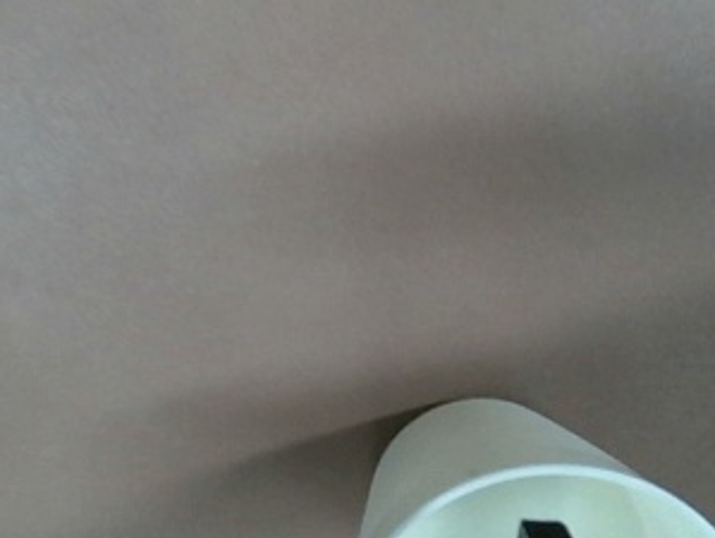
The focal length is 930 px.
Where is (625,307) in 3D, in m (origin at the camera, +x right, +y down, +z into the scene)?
(0.069, 0.010, 0.247)

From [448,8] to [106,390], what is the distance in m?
0.13

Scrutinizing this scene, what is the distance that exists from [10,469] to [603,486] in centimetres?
15.3

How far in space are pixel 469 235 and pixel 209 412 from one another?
8.3cm

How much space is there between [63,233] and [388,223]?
0.278 ft

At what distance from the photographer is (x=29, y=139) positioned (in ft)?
0.77

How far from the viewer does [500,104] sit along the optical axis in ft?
0.78

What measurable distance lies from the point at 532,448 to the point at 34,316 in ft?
0.43

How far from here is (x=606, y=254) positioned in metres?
0.24

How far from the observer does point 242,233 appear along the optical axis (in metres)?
0.24

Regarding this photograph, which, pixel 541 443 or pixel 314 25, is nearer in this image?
pixel 541 443

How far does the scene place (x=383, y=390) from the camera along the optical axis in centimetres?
24.6

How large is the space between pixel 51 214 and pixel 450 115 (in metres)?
0.11

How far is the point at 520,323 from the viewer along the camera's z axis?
0.807 feet

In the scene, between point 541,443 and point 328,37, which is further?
point 328,37

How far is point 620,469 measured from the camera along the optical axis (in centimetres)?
18.0

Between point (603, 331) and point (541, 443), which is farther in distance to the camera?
point (603, 331)

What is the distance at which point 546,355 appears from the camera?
247 millimetres

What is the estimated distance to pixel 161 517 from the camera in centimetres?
24.8

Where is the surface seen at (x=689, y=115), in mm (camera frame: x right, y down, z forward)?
(85, -40, 241)

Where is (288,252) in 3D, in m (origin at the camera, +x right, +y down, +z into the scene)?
(-0.018, -0.004, 0.241)
